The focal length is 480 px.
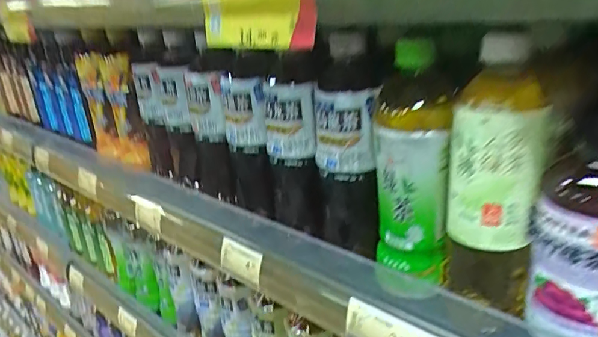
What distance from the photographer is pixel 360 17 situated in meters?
0.376

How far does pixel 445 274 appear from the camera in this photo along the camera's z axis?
0.391 m

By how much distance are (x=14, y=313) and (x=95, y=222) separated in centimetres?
128.7

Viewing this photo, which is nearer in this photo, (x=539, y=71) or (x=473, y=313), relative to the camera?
(x=539, y=71)

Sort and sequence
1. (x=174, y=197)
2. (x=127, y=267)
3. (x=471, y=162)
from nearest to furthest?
(x=471, y=162) < (x=174, y=197) < (x=127, y=267)

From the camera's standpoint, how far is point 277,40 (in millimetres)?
387

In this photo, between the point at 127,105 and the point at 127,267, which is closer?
the point at 127,105

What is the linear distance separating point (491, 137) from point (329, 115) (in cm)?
14.1

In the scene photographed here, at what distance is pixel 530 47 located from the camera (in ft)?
1.043

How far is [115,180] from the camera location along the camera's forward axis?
0.778 meters

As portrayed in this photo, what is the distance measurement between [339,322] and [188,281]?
1.078ft

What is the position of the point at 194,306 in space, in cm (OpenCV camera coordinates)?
(-15.7, 20.6, 71.8)

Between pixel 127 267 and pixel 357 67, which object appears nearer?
pixel 357 67

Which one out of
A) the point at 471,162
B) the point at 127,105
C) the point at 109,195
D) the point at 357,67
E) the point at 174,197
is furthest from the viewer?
the point at 109,195

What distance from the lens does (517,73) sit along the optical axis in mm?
329

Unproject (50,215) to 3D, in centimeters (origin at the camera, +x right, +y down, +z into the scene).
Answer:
(-55.6, 10.6, 107.6)

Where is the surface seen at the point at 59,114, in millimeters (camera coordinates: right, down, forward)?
(-427, -97, 859)

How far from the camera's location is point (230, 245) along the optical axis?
544 mm

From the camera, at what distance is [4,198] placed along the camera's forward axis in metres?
1.333

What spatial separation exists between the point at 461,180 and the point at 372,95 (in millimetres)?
101

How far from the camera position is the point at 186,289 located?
70.7 centimetres

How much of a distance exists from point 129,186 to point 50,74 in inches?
10.08

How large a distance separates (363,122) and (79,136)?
24.73 inches
